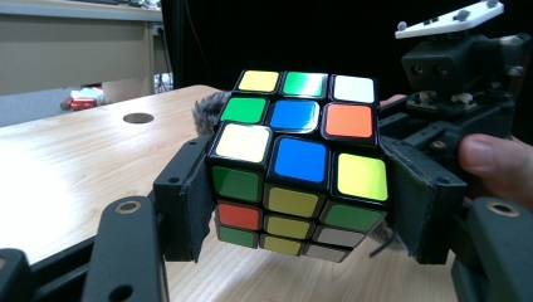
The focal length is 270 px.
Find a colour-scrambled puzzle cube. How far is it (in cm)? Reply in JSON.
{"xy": [297, 167], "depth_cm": 8.5}
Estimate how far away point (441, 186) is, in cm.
6.7
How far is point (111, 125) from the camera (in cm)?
43.0
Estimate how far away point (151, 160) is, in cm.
35.9
